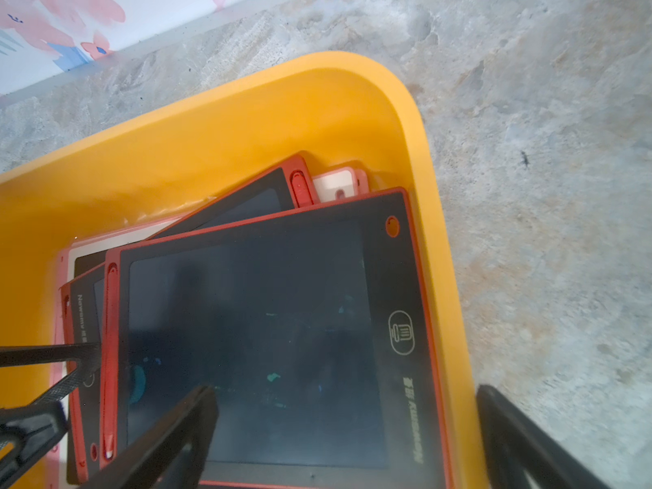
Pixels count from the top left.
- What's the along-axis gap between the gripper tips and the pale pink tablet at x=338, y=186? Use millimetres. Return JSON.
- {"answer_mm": 106}
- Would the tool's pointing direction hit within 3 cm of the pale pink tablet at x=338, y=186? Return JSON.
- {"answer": false}
